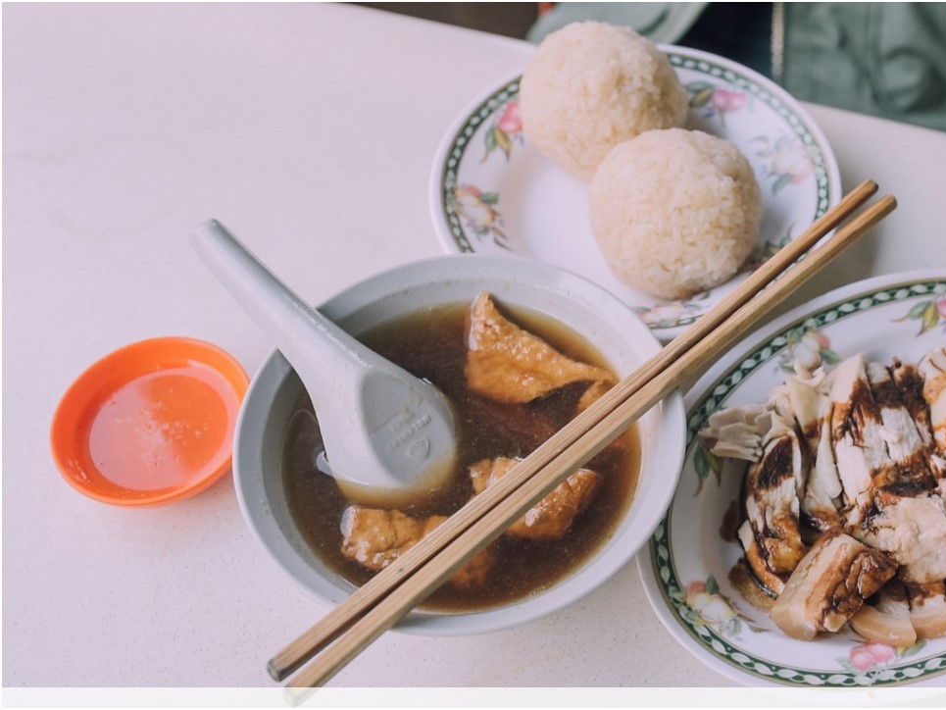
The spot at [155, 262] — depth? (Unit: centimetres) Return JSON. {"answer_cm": 60.0}
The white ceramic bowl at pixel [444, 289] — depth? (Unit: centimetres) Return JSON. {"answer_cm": 48.6}
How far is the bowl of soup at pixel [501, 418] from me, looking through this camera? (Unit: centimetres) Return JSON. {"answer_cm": 48.0}
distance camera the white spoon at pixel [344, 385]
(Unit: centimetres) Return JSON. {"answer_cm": 44.7}
